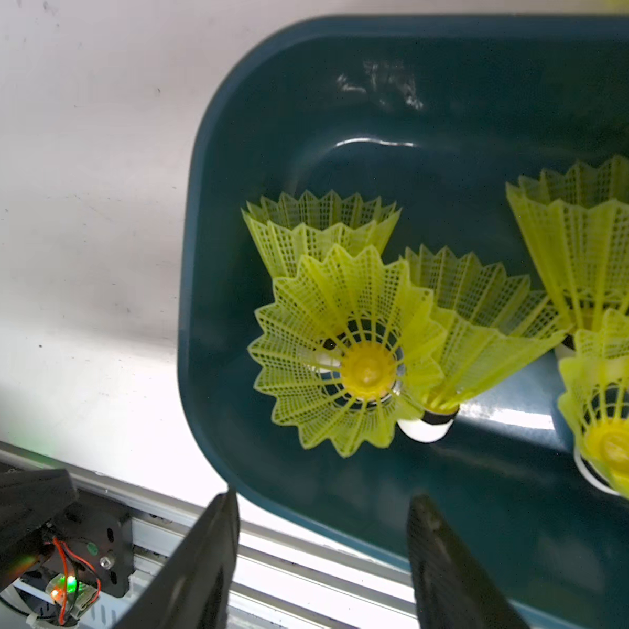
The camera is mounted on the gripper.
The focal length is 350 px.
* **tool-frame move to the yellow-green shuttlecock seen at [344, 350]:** 1.3 cm to the right / 0.9 cm up / 6.3 cm forward.
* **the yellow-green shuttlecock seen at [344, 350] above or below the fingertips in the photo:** Above.
